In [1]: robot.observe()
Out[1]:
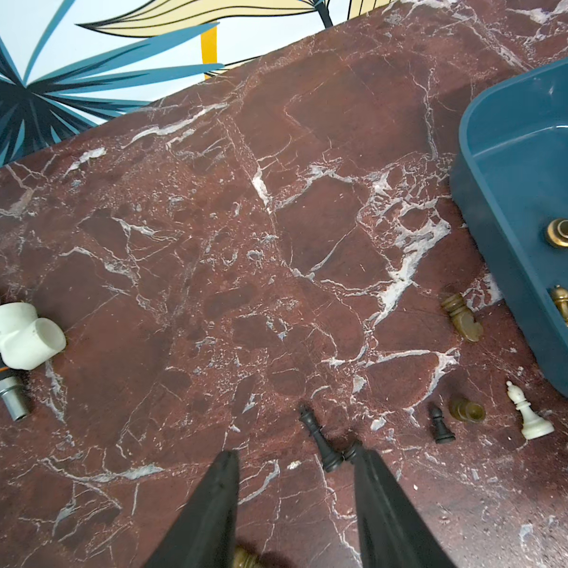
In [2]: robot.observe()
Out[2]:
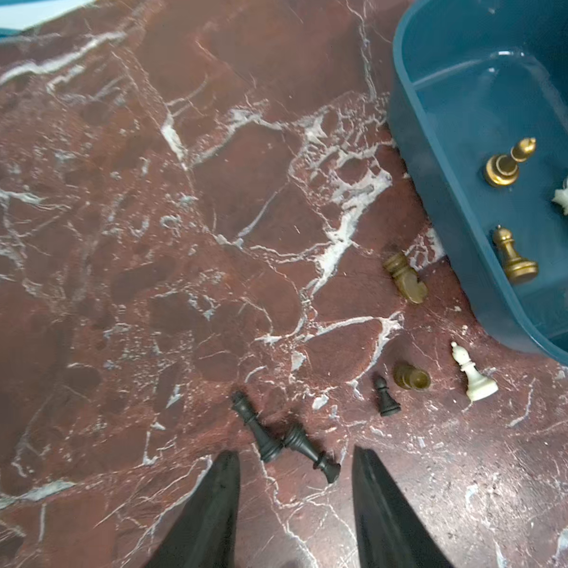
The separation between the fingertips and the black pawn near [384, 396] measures 5.7 inches.
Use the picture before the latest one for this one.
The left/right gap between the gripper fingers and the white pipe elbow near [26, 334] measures 9.3 inches left.
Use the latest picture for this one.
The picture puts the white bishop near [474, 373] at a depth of 8.7 inches.
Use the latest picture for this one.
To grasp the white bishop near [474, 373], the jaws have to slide right.
